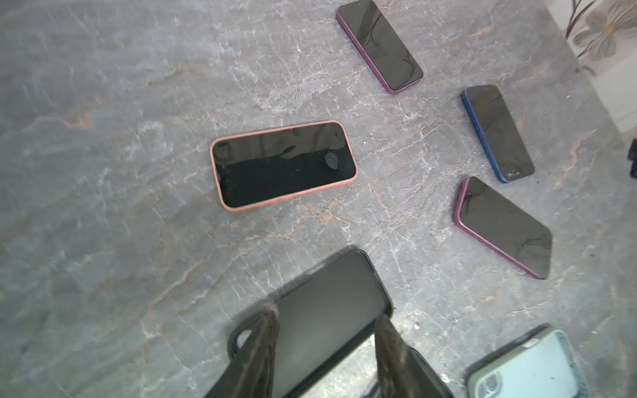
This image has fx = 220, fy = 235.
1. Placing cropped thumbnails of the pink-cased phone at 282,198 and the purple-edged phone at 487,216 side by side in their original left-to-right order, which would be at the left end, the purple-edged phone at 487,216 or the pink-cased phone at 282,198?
the pink-cased phone
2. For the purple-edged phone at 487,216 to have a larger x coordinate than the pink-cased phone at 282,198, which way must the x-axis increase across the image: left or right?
right
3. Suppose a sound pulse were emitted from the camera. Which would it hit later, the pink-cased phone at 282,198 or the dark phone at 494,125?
the dark phone
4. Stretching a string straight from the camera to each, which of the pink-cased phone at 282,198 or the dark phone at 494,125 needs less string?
the pink-cased phone
